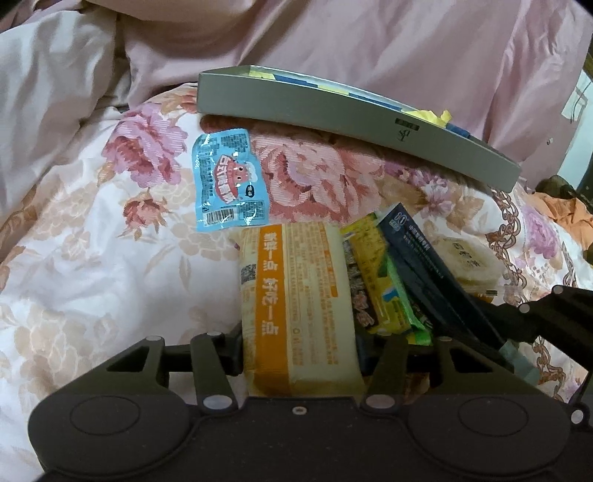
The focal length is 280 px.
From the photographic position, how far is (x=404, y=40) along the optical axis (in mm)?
386

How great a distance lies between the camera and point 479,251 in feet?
0.74

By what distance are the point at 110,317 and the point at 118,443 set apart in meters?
0.13

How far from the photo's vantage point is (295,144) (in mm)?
247

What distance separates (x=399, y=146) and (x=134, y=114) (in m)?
0.27

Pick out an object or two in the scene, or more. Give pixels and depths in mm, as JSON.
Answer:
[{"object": "blue pouch", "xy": [228, 178], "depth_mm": 229}, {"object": "cream-and-orange snack pack", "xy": [297, 308], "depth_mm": 121}]

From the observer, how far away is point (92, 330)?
0.13 m

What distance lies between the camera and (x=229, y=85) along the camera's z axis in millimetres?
192

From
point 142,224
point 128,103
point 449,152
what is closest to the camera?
point 142,224

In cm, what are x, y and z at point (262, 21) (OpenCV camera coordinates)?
(-6.0, -37.5, 32.4)

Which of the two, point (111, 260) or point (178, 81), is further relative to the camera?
point (178, 81)

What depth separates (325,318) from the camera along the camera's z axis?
11.7 centimetres

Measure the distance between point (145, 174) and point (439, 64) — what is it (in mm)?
578

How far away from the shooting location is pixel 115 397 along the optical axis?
5.2cm

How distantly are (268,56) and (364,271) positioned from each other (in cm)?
47.3

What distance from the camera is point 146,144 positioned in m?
0.23

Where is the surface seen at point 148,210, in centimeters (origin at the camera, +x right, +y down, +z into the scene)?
(-13.2, -3.9, 21.5)

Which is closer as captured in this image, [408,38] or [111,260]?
[111,260]
